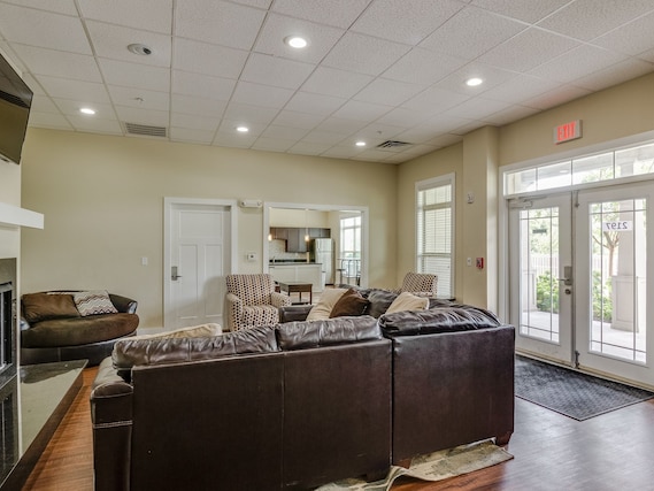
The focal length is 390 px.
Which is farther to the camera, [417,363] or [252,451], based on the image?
[417,363]

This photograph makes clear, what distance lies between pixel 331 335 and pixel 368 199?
5.16m

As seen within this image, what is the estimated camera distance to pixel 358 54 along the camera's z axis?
322cm

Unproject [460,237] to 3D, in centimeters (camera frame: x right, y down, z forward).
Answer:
(199, -12, 590)

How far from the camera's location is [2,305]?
319 cm

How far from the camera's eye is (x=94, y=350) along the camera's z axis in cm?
419

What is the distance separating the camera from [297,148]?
6219 millimetres

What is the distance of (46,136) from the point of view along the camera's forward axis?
5069mm

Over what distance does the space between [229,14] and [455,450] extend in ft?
10.8

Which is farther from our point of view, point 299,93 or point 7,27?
point 299,93

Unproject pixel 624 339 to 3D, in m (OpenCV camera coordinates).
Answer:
(2.93, 0.93, 3.94)

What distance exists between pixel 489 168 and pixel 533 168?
535 mm

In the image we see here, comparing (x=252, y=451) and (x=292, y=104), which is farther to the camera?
(x=292, y=104)

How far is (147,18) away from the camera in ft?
8.72

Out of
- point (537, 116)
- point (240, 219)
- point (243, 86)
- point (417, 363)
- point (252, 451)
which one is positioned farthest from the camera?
point (240, 219)

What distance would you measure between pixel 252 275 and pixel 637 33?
5.03 meters

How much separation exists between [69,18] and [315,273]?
7.32m

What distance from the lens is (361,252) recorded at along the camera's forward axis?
23.5 ft

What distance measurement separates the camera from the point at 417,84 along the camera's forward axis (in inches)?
151

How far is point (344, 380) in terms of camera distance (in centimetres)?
214

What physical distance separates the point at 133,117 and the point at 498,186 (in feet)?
15.6

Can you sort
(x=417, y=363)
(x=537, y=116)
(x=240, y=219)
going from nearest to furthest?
(x=417, y=363) < (x=537, y=116) < (x=240, y=219)

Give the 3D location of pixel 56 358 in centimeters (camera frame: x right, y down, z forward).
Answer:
(-289, 120, 402)
